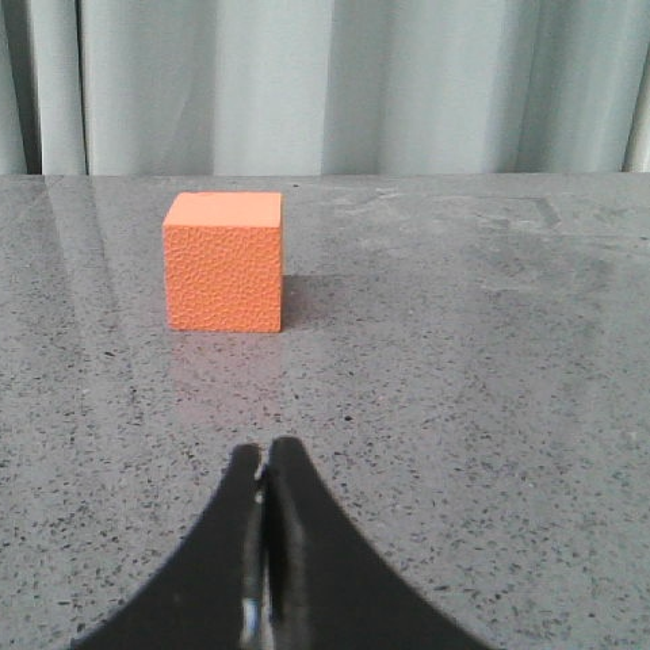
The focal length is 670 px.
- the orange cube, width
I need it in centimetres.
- 5.9 cm
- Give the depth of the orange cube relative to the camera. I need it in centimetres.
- 33.1 cm
